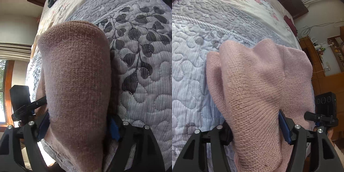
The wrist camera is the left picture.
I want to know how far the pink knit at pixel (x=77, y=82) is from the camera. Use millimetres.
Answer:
72 millimeters
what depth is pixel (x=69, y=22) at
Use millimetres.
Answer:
68 millimeters
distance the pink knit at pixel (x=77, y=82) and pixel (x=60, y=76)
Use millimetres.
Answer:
17 millimeters
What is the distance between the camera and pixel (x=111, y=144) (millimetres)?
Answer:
89 millimeters
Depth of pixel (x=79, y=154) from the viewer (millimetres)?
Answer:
73 millimeters
